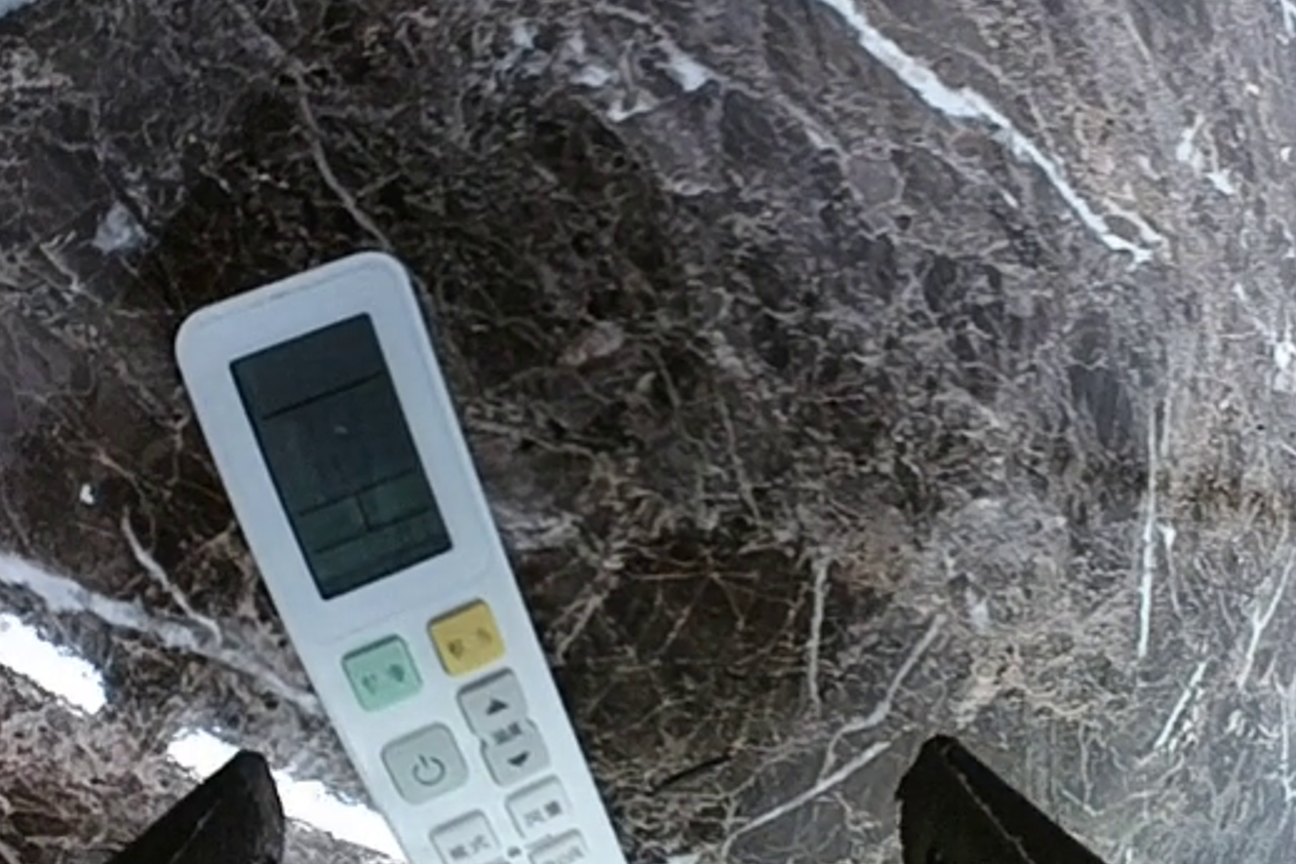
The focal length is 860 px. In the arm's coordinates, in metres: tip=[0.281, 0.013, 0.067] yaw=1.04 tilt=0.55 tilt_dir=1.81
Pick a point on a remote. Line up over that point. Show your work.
Remote: at (310, 373)
Going straight down, the gripper lands at: (499, 684)
Offset right in the picture ≈ -0.026 m
Offset up in the picture ≈ 0.050 m
Picture right, in the arm's axes = (cos(yaw), sin(yaw)) = (cos(1.04), sin(1.04)) = (0.506, 0.862)
Picture up, in the arm's axes = (-sin(yaw), cos(yaw)) = (-0.862, 0.506)
Move = offset right * picture right + offset up * picture up = -0.026 * (0.506, 0.862) + 0.050 * (-0.862, 0.506) = (-0.056, 0.003) m
Goal = tip + move = (0.281, 0.013) + (-0.056, 0.003) = (0.225, 0.016) m
Distance to move = sqrt((-0.056)^2 + 0.003^2) = 0.056 m
Lined up before moving (within 0.02 m)? 0.056 >= 0.02, so no
